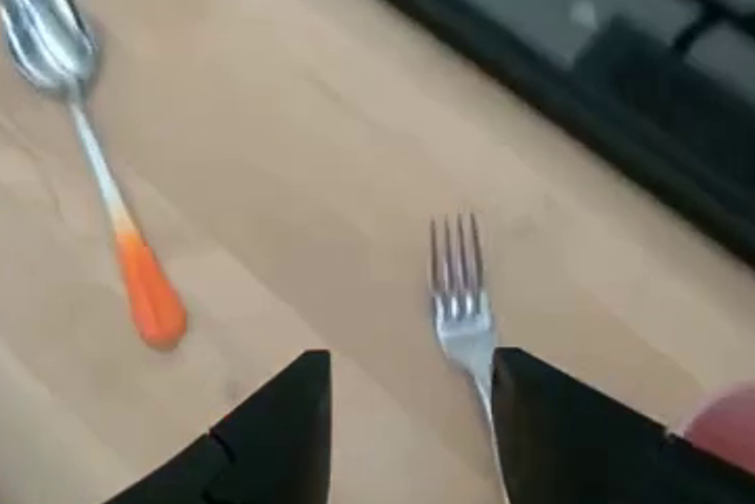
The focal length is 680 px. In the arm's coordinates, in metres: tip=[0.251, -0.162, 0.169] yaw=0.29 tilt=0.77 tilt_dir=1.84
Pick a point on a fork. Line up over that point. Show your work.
Fork: at (463, 316)
Where the gripper would land: (361, 477)
Offset right in the image ≈ 0.046 m
Offset up in the image ≈ 0.070 m
Image right, in the arm's axes = (cos(yaw), sin(yaw)) = (cos(0.29), sin(0.29)) = (0.958, 0.286)
Image up, in the arm's axes = (-sin(yaw), cos(yaw)) = (-0.286, 0.958)
Move = offset right × image right + offset up × image up = 0.046 × (0.958, 0.286) + 0.070 × (-0.286, 0.958) = (0.024, 0.080) m
Goal = tip + move = (0.251, -0.162) + (0.024, 0.080) = (0.275, -0.082) m
Distance to move = √(0.024² + 0.080²) = 0.084 m
Already lined up (within 0.02 m)? 0.084 ≥ 0.02, so no
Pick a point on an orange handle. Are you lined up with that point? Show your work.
Orange handle: at (153, 298)
Where the gripper would land: (361, 477)
Offset right in the image ≈ -0.092 m
Offset up in the image ≈ 0.074 m
Image right, in the arm's axes = (cos(yaw), sin(yaw)) = (cos(0.29), sin(0.29)) = (0.958, 0.286)
Image up, in the arm's axes = (-sin(yaw), cos(yaw)) = (-0.286, 0.958)
Move = offset right × image right + offset up × image up = -0.092 × (0.958, 0.286) + 0.074 × (-0.286, 0.958) = (-0.109, 0.045) m
Goal = tip + move = (0.251, -0.162) + (-0.109, 0.045) = (0.142, -0.117) m
Distance to move = √((-0.109)² + 0.045²) = 0.118 m
Lined up (within 0.02 m)? 0.118 ≥ 0.02, so no
